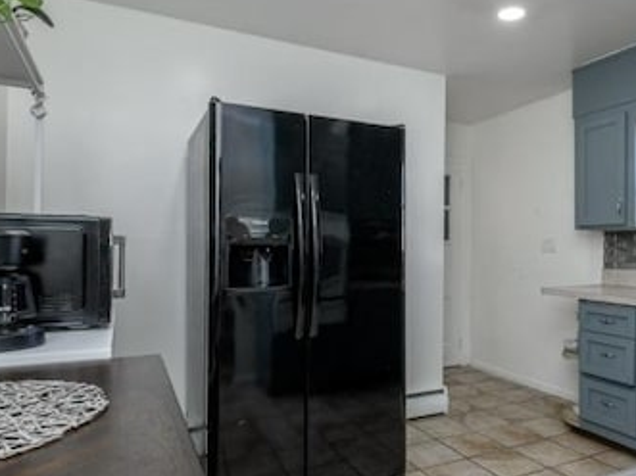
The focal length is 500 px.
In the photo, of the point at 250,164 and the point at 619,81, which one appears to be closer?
the point at 250,164

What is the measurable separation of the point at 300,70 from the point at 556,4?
1.61 metres

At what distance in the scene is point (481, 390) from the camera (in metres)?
4.11

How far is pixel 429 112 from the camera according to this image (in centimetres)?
370

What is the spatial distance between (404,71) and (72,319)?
2.81 m

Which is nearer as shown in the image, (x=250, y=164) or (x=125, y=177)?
(x=250, y=164)

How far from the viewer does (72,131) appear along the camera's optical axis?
2888 millimetres

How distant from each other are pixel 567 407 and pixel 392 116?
253cm

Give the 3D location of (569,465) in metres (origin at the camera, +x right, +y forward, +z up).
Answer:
(1.42, 2.62, -1.28)

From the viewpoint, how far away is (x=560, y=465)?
2.63 m

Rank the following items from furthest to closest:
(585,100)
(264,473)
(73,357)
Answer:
(585,100) > (264,473) > (73,357)

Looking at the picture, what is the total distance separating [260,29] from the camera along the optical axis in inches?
124

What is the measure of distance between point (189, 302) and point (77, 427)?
209cm

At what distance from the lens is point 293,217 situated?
7.75ft

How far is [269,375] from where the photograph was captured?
232 centimetres

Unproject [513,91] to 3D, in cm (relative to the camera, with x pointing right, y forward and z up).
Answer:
(163, 394, 121)

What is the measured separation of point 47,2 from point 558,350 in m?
4.11

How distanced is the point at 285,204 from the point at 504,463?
1906 mm

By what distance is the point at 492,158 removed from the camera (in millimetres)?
4686

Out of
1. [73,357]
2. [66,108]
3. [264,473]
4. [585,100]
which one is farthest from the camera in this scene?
[585,100]

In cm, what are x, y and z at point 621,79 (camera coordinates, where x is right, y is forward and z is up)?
(205, 311, 107)

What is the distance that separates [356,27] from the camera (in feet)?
9.89

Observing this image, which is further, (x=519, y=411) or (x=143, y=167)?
(x=519, y=411)
